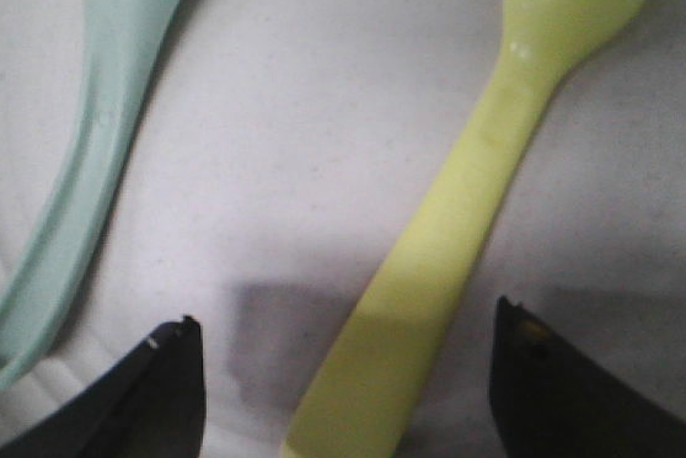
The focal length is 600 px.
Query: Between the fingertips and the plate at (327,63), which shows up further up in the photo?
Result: The plate at (327,63)
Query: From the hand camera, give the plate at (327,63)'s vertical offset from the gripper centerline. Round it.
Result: Up by 5 centimeters
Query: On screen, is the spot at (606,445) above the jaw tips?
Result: No
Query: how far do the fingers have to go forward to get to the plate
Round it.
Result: About 4 centimeters
